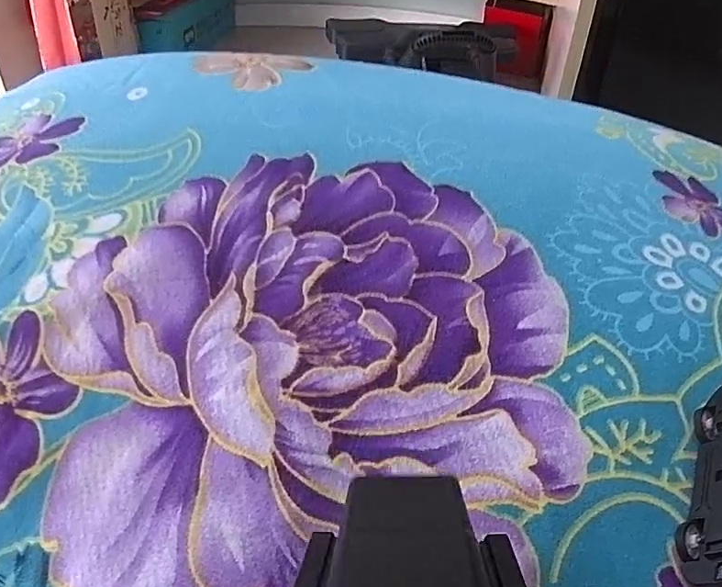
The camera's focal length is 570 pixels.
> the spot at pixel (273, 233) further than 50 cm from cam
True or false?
False.
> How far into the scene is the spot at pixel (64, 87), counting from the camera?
34.0 cm.
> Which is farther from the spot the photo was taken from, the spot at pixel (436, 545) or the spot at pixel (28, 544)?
The spot at pixel (28, 544).
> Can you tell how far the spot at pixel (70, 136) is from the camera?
29.0 cm.
